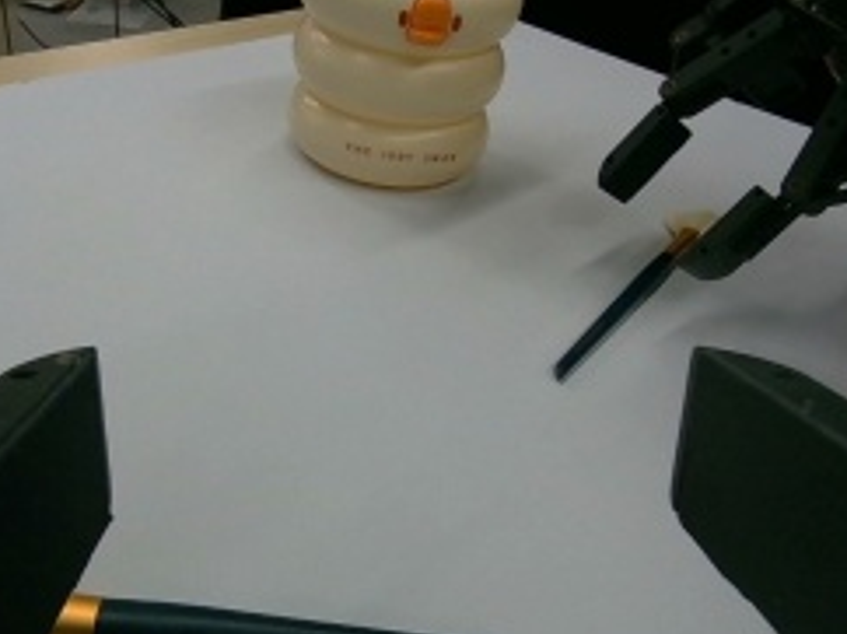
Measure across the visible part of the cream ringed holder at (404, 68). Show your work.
Real size ≈ 9.5 cm
Edge pixels: (294, 54), (500, 64)
Size in pixels = √((500 - 294)² + (64 - 54)²) = 206 px
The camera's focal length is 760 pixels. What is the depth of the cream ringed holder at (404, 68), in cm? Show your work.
Distance = focal length · real size / size in pixels = 760 · 9.5 / 206 = 35.0 cm
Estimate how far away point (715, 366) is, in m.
0.095
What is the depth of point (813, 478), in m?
0.079
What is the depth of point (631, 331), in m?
0.305
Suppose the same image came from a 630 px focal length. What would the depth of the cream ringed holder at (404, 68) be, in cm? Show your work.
Distance = focal length · real size / size in pixels = 630 · 9.5 / 206 = 29.1 cm
